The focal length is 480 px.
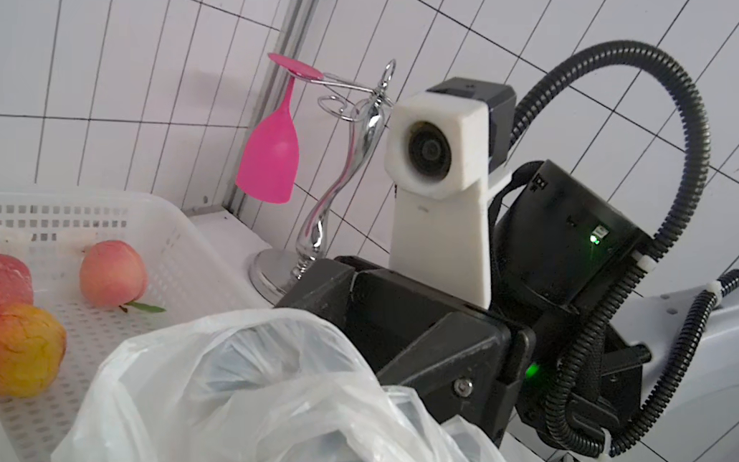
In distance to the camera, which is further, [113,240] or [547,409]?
[113,240]

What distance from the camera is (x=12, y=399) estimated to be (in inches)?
14.83

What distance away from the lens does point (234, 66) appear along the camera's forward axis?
773mm

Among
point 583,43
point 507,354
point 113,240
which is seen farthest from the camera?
point 583,43

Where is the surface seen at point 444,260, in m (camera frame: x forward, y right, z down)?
(0.218, 0.033, 0.013)

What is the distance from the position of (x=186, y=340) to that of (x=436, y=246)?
0.379ft

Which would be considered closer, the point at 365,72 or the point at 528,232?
the point at 528,232

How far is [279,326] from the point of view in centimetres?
15.4

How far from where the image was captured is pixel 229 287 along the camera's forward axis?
20.56 inches

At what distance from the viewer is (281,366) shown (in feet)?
0.500

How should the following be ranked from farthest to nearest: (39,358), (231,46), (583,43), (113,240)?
(231,46), (583,43), (113,240), (39,358)

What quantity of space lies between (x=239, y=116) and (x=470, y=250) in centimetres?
71.5

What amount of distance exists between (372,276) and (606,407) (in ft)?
0.537

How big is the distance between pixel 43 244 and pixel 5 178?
0.371ft

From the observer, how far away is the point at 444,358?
16.8cm

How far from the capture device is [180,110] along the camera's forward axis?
71.5cm

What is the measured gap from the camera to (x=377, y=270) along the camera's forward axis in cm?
22.7

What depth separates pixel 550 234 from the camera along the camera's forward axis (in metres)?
0.258

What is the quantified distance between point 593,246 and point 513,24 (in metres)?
0.537

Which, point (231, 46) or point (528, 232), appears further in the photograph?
point (231, 46)

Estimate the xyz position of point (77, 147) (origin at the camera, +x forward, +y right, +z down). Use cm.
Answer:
(59.1, -36.3, -9.5)

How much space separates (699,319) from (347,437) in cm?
24.1

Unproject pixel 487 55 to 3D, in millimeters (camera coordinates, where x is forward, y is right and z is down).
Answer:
(728, 163, -225)
